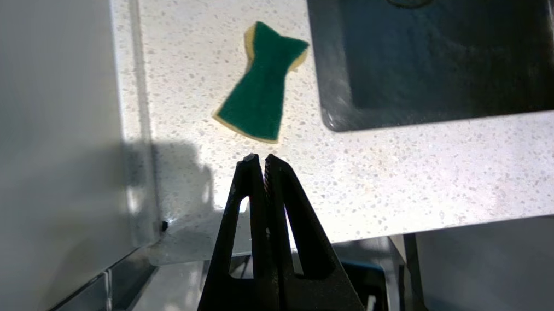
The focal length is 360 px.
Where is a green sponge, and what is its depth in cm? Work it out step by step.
Pixel: (250, 113)
Opposite edges: (243, 134), (280, 36)
Span in the image = √((280 - 243)² + (134 - 36)²) = 105 px
Real span ≈ 9.3 cm
Distance = focal length × real span / span in the image = 360 × 9.3 / 105 = 31.9 cm
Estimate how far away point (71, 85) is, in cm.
17.7
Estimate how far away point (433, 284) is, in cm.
105.5
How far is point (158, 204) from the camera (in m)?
0.300
